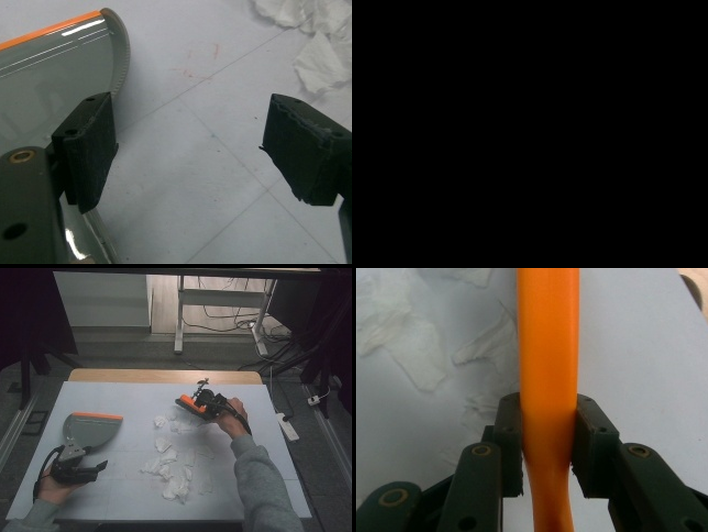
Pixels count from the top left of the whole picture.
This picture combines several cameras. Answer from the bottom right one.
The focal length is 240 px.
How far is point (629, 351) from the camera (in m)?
0.181
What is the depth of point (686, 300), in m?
0.201
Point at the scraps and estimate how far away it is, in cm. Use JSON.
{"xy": [401, 338], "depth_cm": 13.4}
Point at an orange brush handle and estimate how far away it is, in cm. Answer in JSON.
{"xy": [549, 334], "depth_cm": 8.4}
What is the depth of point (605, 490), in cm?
7.9
